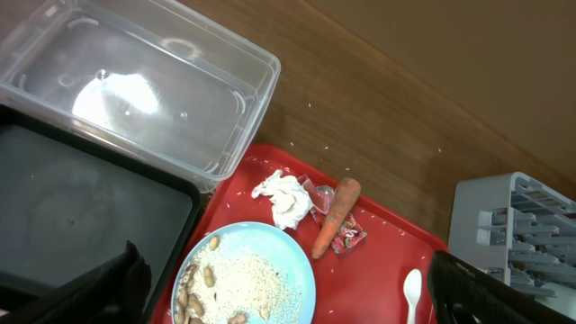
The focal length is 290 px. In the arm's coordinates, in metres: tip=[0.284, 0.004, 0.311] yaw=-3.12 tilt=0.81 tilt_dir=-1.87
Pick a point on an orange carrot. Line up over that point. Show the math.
Orange carrot: at (346, 193)
Where the gripper would land: (212, 256)
Error right in the picture ≈ 0.183 m
Error up in the picture ≈ 0.089 m
Picture right, in the arm's axes = (cos(yaw), sin(yaw)) = (cos(-3.12), sin(-3.12)) = (-1.000, -0.022)
Picture up, in the arm's axes = (-sin(yaw), cos(yaw)) = (0.022, -1.000)
Move = error right × picture right + error up × picture up = 0.183 × (-1.000, -0.022) + 0.089 × (0.022, -1.000) = (-0.181, -0.093) m
Target = tip + move = (0.284, 0.004) + (-0.181, -0.093) = (0.103, -0.089) m
Distance to move = √((-0.181)² + (-0.093)²) = 0.203 m
Lined up already (within 0.02 m)? 0.203 ≥ 0.02, so no
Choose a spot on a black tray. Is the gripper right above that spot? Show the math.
Black tray: at (153, 188)
Where the gripper would land: (212, 256)
Error right in the picture ≈ -0.083 m
Error up in the picture ≈ 0.086 m
Picture right, in the arm's axes = (cos(yaw), sin(yaw)) = (cos(-3.12), sin(-3.12)) = (-1.000, -0.022)
Picture up, in the arm's axes = (-sin(yaw), cos(yaw)) = (0.022, -1.000)
Move = error right × picture right + error up × picture up = -0.083 × (-1.000, -0.022) + 0.086 × (0.022, -1.000) = (0.085, -0.084) m
Target = tip + move = (0.284, 0.004) + (0.085, -0.084) = (0.369, -0.080) m
Distance to move = √(0.085² + (-0.084)²) = 0.120 m
Lined up (within 0.02 m)? 0.120 ≥ 0.02, so no
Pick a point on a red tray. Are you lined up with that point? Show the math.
Red tray: at (361, 278)
Where the gripper would land: (212, 256)
Error right in the picture ≈ 0.224 m
Error up in the picture ≈ -0.031 m
Picture right, in the arm's axes = (cos(yaw), sin(yaw)) = (cos(-3.12), sin(-3.12)) = (-1.000, -0.022)
Picture up, in the arm's axes = (-sin(yaw), cos(yaw)) = (0.022, -1.000)
Move = error right × picture right + error up × picture up = 0.224 × (-1.000, -0.022) + (-0.031) × (0.022, -1.000) = (-0.225, 0.026) m
Target = tip + move = (0.284, 0.004) + (-0.225, 0.026) = (0.059, 0.030) m
Distance to move = √((-0.225)² + 0.026²) = 0.226 m
Lined up (within 0.02 m)? 0.226 ≥ 0.02, so no
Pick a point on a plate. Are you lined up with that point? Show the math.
Plate: at (271, 243)
Where the gripper would land: (212, 256)
Error right in the picture ≈ 0.079 m
Error up in the picture ≈ 0.018 m
Picture right, in the arm's axes = (cos(yaw), sin(yaw)) = (cos(-3.12), sin(-3.12)) = (-1.000, -0.022)
Picture up, in the arm's axes = (-sin(yaw), cos(yaw)) = (0.022, -1.000)
Move = error right × picture right + error up × picture up = 0.079 × (-1.000, -0.022) + 0.018 × (0.022, -1.000) = (-0.079, -0.020) m
Target = tip + move = (0.284, 0.004) + (-0.079, -0.020) = (0.205, -0.016) m
Distance to move = √((-0.079)² + (-0.020)²) = 0.081 m
Lined up (within 0.02 m)? 0.081 ≥ 0.02, so no
